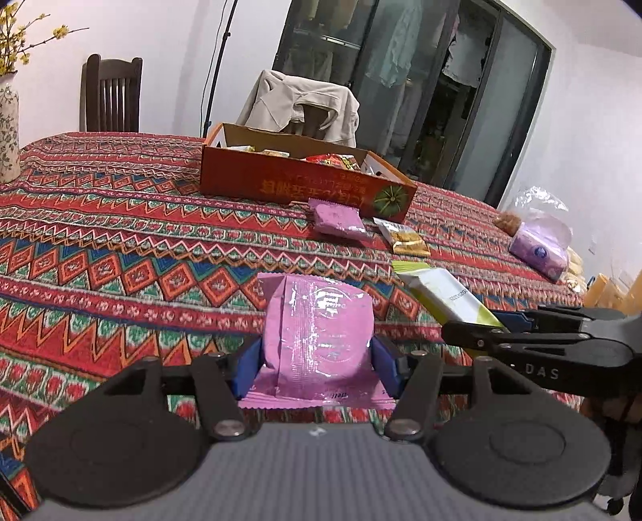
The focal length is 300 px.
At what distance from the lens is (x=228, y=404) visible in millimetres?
68

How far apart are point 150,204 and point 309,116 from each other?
1118 mm

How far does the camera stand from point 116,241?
24.4cm

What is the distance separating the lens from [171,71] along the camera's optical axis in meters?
1.351

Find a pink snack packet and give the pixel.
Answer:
(316, 332)

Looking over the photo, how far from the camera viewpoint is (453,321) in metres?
0.189

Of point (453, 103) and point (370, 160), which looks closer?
point (370, 160)

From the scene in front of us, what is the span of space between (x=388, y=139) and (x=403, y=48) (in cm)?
88.9

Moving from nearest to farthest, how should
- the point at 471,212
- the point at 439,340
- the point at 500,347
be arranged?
the point at 500,347, the point at 439,340, the point at 471,212

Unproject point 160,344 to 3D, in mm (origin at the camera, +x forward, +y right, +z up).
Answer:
(174, -105, -51)

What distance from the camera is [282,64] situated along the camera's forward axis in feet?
5.386

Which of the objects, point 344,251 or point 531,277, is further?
point 531,277

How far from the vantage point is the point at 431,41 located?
185.0 cm

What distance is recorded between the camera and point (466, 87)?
2467mm

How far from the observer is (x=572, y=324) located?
0.532 feet

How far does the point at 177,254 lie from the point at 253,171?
16.9 cm

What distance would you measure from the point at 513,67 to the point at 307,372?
2968mm

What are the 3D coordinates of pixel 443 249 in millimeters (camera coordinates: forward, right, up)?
(436, 193, 28)
